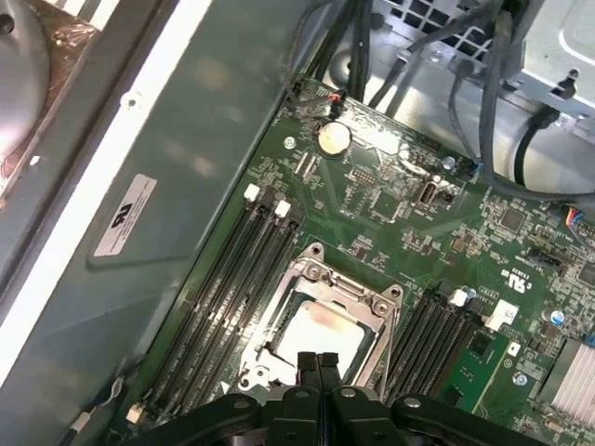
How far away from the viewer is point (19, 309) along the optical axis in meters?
0.08

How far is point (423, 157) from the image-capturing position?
0.763 ft

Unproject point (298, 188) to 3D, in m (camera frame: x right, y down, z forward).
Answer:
(0.002, -0.025, 0.233)

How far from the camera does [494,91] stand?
0.17 metres

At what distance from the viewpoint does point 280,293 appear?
23.0 cm

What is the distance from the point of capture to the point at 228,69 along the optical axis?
0.445 ft

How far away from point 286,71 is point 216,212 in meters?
0.09

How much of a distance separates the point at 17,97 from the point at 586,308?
385mm

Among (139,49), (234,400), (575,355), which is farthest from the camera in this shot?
(575,355)

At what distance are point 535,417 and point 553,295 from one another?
0.08 m

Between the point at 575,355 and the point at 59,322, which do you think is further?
the point at 575,355

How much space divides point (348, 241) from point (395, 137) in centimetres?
7.3

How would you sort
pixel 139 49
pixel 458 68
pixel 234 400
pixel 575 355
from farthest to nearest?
pixel 458 68
pixel 575 355
pixel 234 400
pixel 139 49

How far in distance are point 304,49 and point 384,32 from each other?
6.6 centimetres

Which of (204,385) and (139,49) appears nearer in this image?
(139,49)

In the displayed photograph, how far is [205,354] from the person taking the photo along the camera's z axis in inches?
9.02

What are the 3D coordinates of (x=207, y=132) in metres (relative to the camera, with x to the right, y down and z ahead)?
(-0.036, -0.039, 0.152)

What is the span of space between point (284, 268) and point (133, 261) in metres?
0.10

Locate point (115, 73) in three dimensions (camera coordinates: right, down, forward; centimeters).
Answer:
(-4.1, -3.5, 8.4)

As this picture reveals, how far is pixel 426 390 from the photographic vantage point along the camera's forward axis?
0.736 ft

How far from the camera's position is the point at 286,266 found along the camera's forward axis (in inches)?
9.09

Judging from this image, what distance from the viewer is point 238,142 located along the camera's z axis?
0.656 ft

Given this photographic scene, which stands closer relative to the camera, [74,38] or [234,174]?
[234,174]
